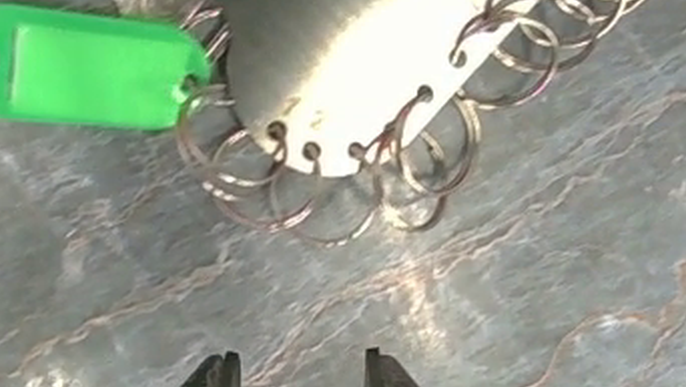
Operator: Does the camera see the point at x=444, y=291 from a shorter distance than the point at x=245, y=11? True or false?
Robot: false
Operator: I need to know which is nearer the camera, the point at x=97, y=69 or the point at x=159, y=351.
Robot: It's the point at x=97, y=69.
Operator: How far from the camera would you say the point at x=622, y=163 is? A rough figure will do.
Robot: About 8 inches.
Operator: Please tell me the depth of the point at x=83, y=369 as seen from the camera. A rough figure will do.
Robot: 7 inches.
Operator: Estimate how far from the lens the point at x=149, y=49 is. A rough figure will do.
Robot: 6 inches, roughly.
